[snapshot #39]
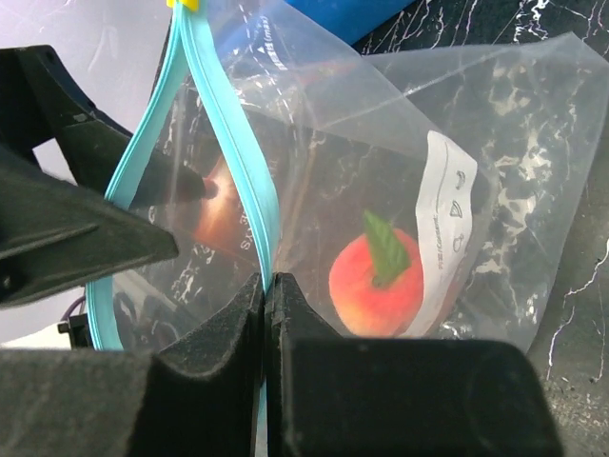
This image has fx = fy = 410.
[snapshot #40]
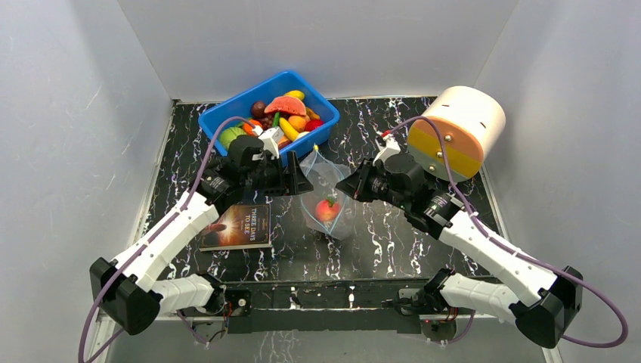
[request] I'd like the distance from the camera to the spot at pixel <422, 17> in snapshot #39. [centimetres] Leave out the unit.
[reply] 38.9
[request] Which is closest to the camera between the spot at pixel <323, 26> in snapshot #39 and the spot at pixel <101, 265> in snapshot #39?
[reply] spot at pixel <101, 265> in snapshot #39
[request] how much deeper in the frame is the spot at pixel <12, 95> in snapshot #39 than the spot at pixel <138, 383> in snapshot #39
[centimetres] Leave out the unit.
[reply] 17.1
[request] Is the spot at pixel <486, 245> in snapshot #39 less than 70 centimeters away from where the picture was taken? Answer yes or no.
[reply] yes
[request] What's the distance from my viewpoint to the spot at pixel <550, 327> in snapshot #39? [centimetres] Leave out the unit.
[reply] 29.5
